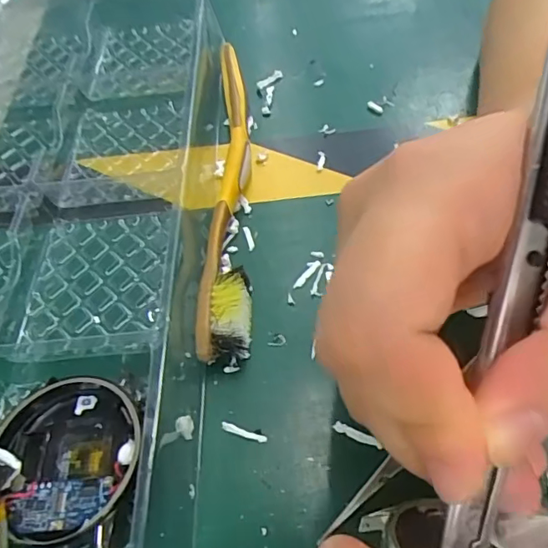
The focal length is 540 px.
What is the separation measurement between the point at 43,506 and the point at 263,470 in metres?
0.059

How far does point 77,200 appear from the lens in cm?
22.0

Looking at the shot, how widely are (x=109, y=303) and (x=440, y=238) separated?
126 mm

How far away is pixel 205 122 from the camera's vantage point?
9.94 inches

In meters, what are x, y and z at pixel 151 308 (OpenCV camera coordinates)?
(-0.041, 0.012, 0.183)

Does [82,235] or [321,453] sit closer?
[321,453]

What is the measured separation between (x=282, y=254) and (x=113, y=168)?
0.087 metres

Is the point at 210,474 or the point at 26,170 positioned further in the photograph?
the point at 26,170

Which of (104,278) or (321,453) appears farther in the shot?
(104,278)

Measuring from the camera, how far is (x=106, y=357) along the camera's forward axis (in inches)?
6.86

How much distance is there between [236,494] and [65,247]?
114mm

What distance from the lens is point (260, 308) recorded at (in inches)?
7.38

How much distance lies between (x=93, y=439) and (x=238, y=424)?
42mm

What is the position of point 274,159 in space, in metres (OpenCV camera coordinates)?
(0.000, -0.050, 0.236)

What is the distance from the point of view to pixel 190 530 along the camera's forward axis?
5.73 inches

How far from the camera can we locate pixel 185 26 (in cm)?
28.7

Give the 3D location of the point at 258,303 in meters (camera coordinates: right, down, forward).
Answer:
(-0.005, 0.010, 0.189)

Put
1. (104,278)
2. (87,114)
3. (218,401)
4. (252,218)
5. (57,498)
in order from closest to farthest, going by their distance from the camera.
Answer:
(57,498) < (218,401) < (104,278) < (252,218) < (87,114)

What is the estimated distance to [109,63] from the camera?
278mm

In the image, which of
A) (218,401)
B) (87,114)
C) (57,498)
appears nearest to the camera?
(57,498)

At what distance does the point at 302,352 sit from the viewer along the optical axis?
0.177m

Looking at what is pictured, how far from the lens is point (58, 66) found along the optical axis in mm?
281

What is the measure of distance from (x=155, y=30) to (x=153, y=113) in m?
0.070
